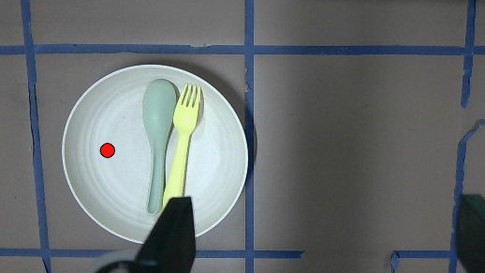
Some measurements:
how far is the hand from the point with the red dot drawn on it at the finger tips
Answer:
approx. 15.6 inches
